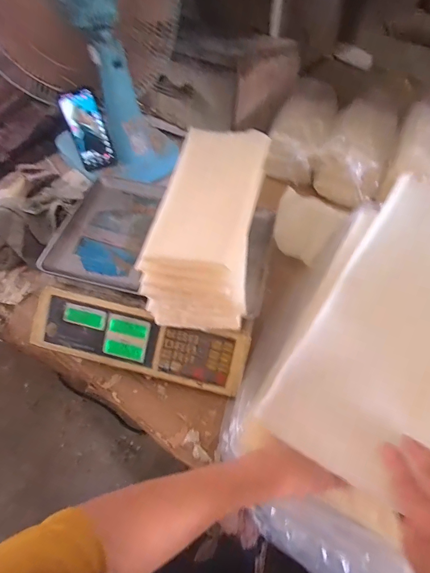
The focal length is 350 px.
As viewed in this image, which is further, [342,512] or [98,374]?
[98,374]

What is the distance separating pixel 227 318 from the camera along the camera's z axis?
452 millimetres

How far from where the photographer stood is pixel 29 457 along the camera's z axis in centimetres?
93.0

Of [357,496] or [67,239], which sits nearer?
[357,496]

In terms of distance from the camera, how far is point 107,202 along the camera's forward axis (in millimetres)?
621

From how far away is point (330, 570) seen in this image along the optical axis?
0.436 meters

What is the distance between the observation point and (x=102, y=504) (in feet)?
1.029

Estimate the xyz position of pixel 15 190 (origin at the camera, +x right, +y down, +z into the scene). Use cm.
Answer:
(-44.8, -21.5, 80.1)

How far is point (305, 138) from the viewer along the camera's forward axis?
787 mm

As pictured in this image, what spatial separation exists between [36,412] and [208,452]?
70.8cm

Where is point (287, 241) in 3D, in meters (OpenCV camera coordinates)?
(0.141, -0.086, 0.679)

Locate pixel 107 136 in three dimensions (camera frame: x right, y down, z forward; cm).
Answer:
(-23.1, -32.2, 76.4)

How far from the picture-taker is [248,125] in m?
0.848

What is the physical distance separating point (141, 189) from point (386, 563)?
0.675m

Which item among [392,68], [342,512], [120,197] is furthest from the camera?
[392,68]

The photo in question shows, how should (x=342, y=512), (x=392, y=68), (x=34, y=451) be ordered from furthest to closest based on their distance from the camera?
(x=392, y=68), (x=34, y=451), (x=342, y=512)

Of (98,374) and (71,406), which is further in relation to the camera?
(71,406)

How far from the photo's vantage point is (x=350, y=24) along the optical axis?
1.122 m

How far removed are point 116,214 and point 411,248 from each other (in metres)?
0.475

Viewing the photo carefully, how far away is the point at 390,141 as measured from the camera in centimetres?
74.8

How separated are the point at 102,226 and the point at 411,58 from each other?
1185 millimetres

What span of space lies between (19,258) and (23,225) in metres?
0.065

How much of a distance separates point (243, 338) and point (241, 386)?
73 mm
